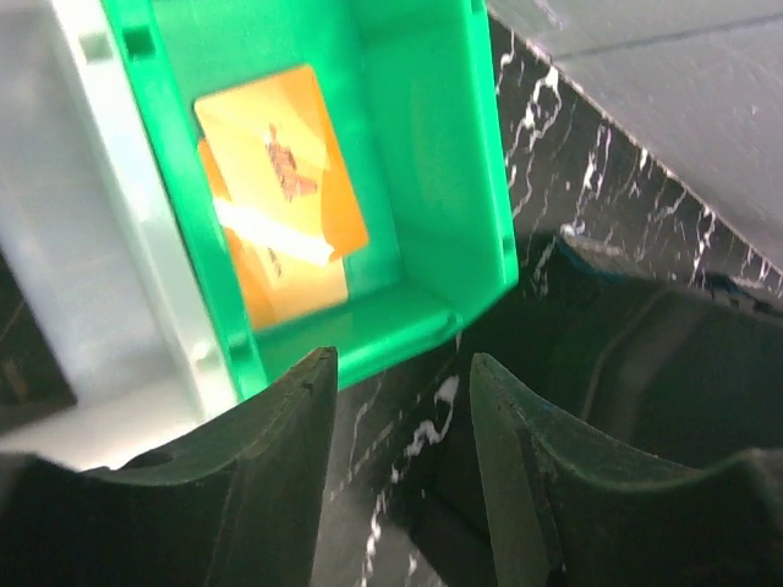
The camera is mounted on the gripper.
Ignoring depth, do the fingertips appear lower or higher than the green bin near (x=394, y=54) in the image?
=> lower
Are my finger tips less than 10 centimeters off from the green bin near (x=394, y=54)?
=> no
